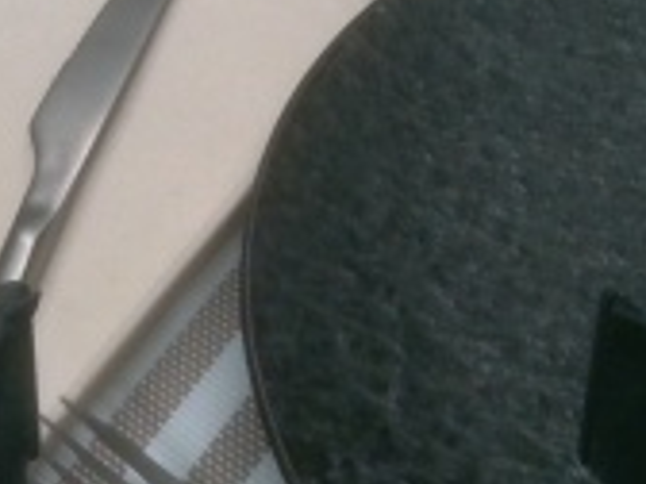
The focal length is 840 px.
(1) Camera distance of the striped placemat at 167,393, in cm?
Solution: About 18.6 centimetres
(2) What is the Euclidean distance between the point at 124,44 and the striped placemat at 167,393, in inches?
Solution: About 4.1 inches
